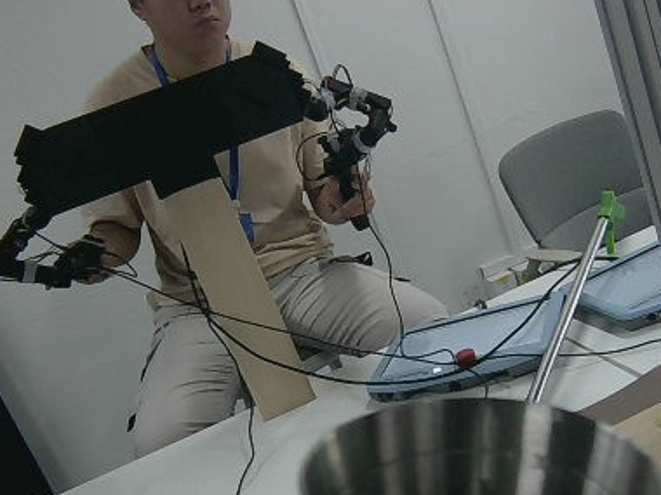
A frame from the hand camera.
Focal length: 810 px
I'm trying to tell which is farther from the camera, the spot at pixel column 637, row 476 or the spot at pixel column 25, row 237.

The farther one is the spot at pixel column 25, row 237.

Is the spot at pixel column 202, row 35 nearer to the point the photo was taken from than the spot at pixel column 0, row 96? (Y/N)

Y

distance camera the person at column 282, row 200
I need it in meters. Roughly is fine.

That's 1.7 m.

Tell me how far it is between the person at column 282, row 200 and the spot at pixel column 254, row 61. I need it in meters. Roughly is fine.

Straight line: 0.5 m.

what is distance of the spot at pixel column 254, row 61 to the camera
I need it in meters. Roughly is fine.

The spot at pixel column 254, row 61 sits about 1.2 m away.

